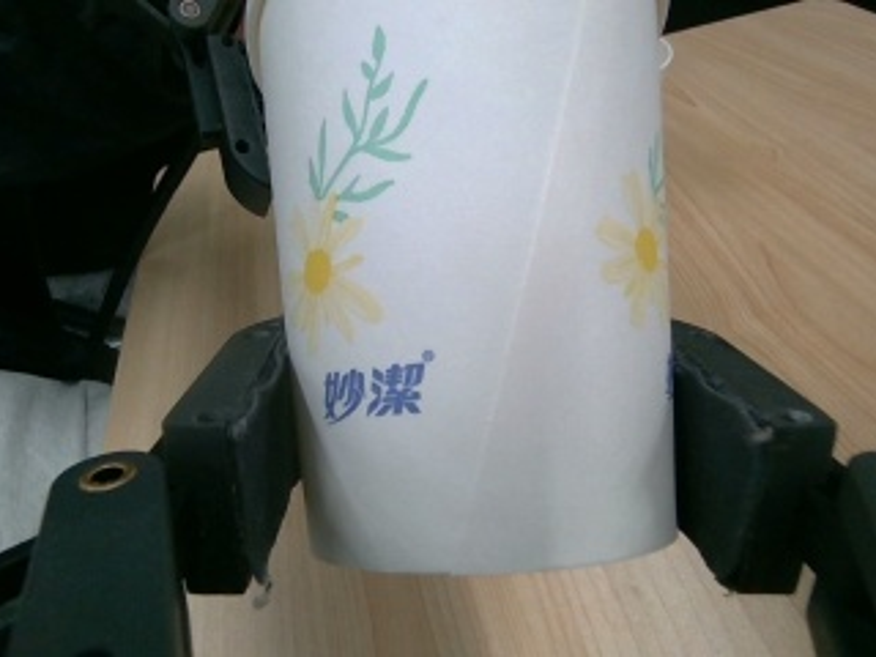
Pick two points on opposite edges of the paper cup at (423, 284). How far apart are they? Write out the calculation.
Real size ≈ 5.1 cm
Edges: (282, 292), (665, 272)
Apparent size = √((665 - 282)² + (292 - 272)²) = 384 px
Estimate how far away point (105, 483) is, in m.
0.066
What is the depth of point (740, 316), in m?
0.279
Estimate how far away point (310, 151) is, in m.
0.075
